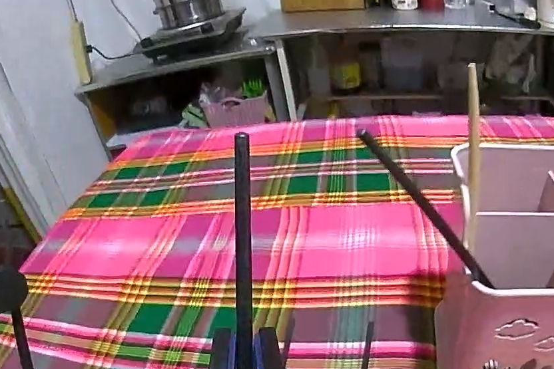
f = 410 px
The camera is 25.9 cm above the table.
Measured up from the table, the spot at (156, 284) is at 0.0 cm.
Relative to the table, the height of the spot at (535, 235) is 10.6 cm.
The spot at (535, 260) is 8.7 cm above the table.
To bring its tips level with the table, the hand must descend 15.3 cm.
